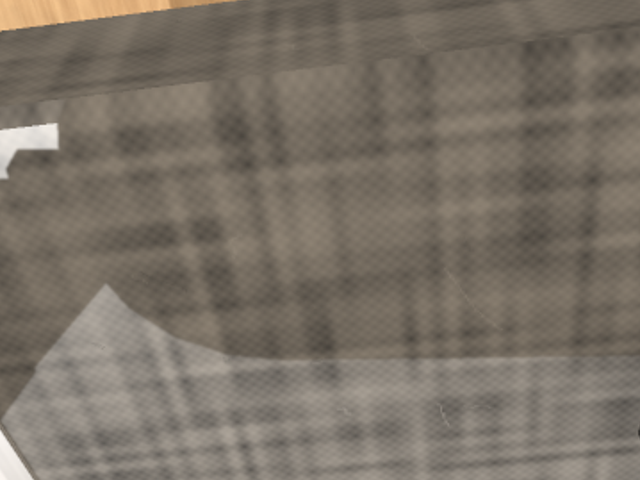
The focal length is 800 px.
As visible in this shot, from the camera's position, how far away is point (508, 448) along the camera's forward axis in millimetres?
128

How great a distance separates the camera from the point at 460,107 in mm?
91

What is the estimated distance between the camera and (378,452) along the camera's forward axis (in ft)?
0.42

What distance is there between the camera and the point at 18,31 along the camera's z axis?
11.2 cm

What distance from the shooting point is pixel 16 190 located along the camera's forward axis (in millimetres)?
97

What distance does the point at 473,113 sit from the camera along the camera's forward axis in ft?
0.30

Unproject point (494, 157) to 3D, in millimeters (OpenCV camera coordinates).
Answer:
(21, -10, 95)

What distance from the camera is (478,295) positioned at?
108mm

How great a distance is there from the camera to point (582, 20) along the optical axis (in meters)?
0.09

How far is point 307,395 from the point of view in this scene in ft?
0.39
